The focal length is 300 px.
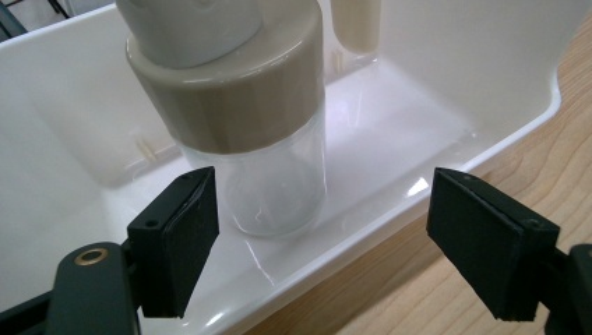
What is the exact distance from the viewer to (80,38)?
14.5cm

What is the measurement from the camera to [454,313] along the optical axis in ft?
0.45

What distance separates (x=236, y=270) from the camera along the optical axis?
15.9 cm

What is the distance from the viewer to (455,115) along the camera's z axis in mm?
200

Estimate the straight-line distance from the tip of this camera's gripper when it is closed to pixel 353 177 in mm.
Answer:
73

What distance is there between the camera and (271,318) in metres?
0.14

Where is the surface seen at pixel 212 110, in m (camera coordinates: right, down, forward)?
(-0.023, -0.016, 0.084)

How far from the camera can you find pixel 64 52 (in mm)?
144

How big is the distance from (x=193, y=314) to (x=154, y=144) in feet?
0.35

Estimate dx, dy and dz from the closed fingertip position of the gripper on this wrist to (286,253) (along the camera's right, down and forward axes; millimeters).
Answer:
(-15, 38, 48)

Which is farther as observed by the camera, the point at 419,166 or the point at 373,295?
the point at 419,166

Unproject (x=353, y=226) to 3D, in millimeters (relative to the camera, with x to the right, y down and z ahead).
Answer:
(32, 32, 166)

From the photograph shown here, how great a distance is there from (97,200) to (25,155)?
1.86 inches

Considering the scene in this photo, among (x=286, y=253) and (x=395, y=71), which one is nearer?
(x=286, y=253)

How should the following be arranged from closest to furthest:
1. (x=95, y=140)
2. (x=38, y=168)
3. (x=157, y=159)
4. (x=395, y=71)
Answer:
1. (x=38, y=168)
2. (x=95, y=140)
3. (x=157, y=159)
4. (x=395, y=71)

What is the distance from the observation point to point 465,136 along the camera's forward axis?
191 mm

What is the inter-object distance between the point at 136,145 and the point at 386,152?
0.16 metres

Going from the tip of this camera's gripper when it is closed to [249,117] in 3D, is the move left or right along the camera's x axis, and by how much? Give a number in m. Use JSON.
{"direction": "left", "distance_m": 0.023}

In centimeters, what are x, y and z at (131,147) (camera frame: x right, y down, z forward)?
(-10.2, -1.3, 18.7)

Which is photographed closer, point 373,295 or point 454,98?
point 373,295

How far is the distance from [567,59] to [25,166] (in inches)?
13.49

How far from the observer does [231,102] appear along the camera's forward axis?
82 millimetres

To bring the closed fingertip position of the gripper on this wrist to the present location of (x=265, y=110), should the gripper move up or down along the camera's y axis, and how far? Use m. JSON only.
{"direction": "up", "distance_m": 0.024}

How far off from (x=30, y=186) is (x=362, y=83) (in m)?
0.20

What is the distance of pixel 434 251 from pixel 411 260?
0.043 feet

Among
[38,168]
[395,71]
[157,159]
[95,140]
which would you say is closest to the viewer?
[38,168]

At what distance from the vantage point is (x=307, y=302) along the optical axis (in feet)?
0.48
